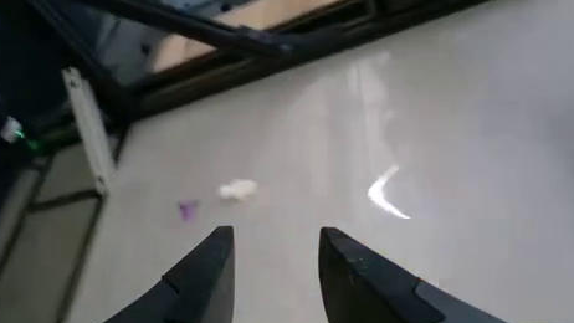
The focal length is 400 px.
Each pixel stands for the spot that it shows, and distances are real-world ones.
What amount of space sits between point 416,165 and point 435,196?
0.03 metres

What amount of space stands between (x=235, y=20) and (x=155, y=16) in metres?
0.18

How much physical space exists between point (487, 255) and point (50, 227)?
0.47 meters

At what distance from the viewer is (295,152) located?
38.2cm

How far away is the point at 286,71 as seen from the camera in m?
0.46

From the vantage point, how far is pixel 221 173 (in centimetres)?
40.4

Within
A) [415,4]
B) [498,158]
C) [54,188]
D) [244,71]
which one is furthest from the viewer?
[54,188]

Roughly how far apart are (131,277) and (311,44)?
299mm

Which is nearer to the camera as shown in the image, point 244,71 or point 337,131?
point 337,131

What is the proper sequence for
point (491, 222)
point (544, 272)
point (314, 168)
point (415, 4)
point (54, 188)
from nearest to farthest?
point (544, 272), point (491, 222), point (314, 168), point (415, 4), point (54, 188)

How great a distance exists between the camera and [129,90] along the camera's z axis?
518mm

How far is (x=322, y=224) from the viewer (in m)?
0.32

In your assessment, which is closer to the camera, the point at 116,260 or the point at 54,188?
the point at 116,260

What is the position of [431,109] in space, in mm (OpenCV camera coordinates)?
(119, -42, 351)

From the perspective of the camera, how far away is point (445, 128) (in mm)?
334

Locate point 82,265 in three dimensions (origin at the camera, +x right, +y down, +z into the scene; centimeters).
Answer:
(-21.7, 11.0, 40.2)

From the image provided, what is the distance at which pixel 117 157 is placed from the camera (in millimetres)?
494

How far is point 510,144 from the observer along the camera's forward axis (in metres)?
0.30

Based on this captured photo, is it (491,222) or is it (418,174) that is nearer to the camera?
(491,222)

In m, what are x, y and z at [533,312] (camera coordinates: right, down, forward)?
(0.137, 0.085, 0.234)

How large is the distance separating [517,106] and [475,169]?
0.206 ft

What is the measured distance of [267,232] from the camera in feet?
1.11
